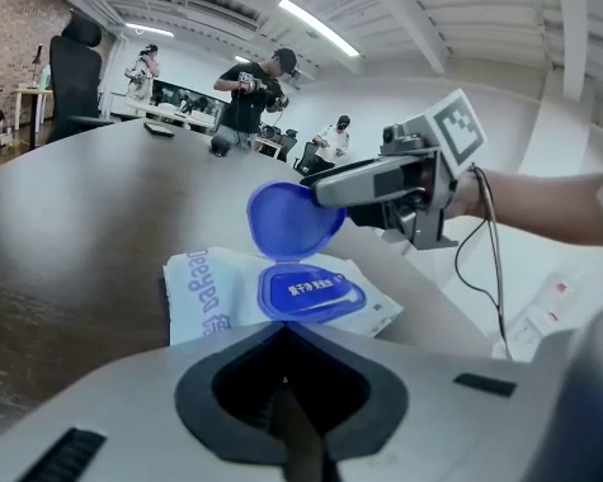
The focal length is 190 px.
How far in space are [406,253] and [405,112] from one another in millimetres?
1973

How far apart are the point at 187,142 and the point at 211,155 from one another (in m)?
0.125

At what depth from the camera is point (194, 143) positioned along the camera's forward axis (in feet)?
1.787

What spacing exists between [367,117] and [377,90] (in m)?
0.506

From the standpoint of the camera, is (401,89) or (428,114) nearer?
(428,114)

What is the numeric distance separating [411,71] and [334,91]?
1721mm

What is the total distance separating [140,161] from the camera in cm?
25.7

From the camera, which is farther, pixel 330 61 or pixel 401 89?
pixel 330 61

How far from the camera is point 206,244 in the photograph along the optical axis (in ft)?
0.602

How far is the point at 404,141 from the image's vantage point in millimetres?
169

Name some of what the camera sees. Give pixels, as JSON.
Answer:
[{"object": "blue label", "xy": [307, 294]}]

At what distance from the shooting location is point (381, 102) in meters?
2.539

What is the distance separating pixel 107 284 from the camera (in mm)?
92

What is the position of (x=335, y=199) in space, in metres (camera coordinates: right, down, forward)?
(0.029, -0.034, 0.155)

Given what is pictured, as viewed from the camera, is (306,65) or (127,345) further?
(306,65)

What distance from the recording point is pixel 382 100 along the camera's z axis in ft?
8.246

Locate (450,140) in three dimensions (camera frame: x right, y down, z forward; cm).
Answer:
(13.4, -8.6, 13.6)

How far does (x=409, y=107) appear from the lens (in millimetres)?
2196
